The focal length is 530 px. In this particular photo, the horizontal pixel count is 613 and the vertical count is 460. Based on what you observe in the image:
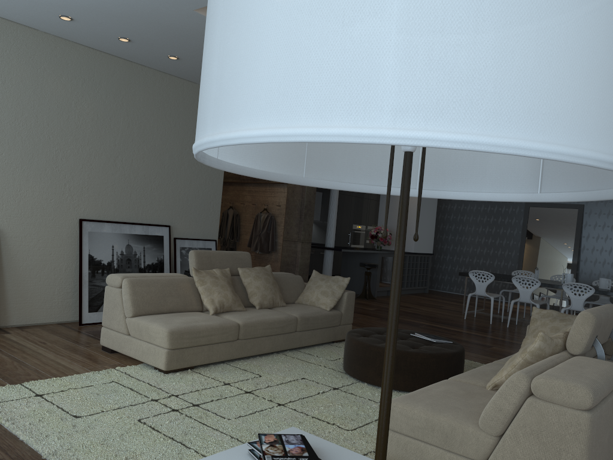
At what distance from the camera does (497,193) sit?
1.13 meters

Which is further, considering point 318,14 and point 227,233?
point 227,233

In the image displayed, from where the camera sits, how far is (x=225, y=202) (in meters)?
10.1

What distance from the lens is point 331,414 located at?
3.60m

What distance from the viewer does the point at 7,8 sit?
4.82 metres

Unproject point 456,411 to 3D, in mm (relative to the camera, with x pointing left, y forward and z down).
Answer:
(-776, 2747, 937)

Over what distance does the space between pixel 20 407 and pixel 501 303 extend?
10.3 meters

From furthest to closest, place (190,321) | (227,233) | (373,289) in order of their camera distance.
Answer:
(373,289) → (227,233) → (190,321)

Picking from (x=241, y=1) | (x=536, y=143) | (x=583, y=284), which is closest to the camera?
(x=536, y=143)

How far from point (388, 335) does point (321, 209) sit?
494 inches

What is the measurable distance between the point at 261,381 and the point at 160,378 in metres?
0.78

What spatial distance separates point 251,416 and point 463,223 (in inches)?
411

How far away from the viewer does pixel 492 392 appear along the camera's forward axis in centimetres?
315

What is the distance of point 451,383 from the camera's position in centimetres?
328

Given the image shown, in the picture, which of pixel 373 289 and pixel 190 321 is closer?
pixel 190 321

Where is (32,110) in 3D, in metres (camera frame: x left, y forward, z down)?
(2.76, 5.34, -1.20)

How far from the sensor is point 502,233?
12290mm

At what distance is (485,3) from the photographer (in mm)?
534

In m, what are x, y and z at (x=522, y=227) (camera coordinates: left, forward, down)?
(-4.88, 12.01, -0.06)

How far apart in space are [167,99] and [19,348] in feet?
11.1

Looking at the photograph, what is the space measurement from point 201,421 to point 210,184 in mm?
4349

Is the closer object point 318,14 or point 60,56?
point 318,14

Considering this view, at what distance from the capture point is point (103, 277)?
19.5ft
